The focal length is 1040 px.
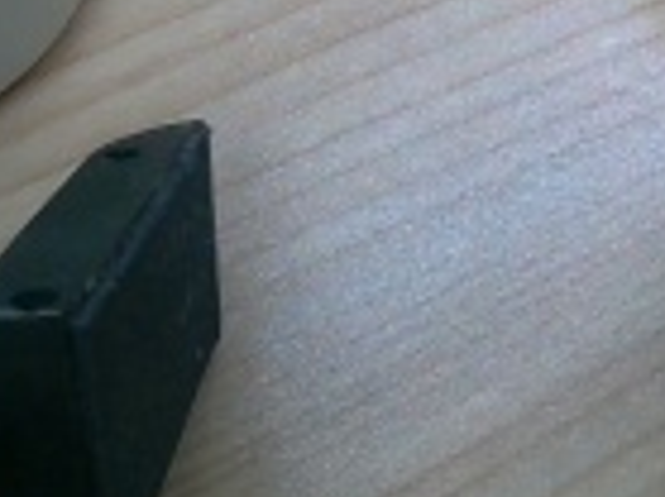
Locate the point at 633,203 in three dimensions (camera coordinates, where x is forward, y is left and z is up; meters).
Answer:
(0.112, -0.033, 0.005)

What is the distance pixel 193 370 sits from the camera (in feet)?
0.299

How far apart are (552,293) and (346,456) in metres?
0.027

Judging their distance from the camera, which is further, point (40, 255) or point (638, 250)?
point (638, 250)

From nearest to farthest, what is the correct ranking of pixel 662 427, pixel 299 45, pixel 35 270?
pixel 35 270
pixel 662 427
pixel 299 45

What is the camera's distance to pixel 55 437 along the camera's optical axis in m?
0.068

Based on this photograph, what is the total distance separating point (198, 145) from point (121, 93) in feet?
0.117

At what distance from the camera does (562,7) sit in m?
0.123

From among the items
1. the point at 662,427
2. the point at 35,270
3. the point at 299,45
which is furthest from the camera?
the point at 299,45

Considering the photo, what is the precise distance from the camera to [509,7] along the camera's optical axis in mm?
123

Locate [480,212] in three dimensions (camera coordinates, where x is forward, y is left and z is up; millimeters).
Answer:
(113, -16, 4)

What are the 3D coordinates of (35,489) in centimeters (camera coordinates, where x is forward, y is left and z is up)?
(7.0, 1.9, -1.5)

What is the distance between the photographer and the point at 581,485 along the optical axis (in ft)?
0.330

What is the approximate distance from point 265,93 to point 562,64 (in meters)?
0.035

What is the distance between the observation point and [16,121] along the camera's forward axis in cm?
12.1

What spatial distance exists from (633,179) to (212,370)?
0.163ft

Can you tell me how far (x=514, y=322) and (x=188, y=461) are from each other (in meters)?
0.035

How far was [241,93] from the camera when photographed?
0.396 feet

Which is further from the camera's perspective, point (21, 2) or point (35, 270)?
point (21, 2)

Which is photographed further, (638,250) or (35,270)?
(638,250)

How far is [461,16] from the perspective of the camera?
0.405 feet

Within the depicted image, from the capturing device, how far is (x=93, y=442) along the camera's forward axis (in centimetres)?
6.8
